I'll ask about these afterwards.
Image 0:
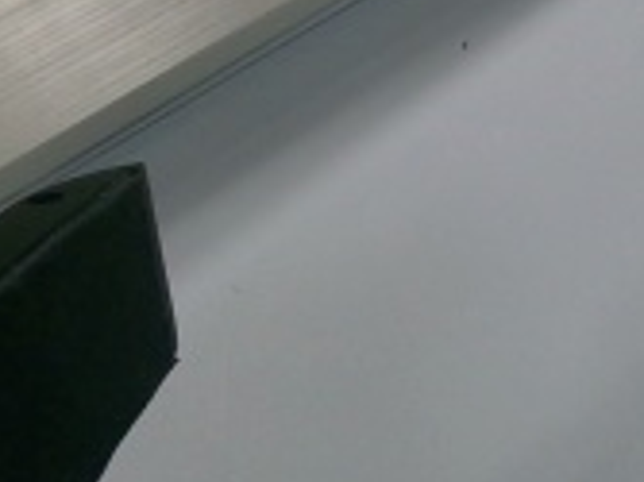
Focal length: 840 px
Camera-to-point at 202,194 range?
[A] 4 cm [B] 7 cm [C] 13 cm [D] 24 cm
[D]
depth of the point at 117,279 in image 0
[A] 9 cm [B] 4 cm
[A]
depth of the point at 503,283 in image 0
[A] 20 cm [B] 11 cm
[A]
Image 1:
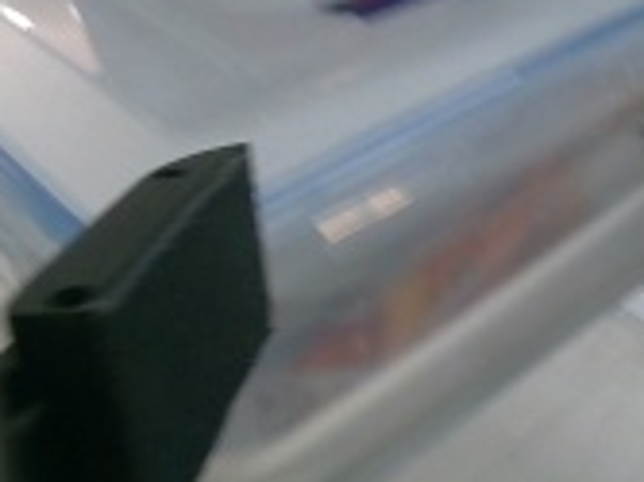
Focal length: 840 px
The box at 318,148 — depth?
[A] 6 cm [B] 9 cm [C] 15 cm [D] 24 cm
[C]
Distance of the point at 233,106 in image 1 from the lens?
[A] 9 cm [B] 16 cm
[B]
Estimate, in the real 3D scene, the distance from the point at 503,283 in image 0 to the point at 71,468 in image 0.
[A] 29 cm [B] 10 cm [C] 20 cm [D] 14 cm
[D]
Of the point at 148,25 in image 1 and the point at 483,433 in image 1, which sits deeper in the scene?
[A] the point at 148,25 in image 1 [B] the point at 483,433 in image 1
[B]
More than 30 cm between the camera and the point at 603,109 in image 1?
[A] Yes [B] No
[B]
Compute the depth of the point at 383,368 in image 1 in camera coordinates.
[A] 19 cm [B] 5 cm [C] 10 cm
[A]
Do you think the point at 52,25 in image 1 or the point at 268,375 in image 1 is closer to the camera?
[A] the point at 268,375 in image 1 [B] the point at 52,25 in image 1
[A]
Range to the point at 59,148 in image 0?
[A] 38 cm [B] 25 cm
[B]
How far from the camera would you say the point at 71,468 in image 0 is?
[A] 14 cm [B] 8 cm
[B]
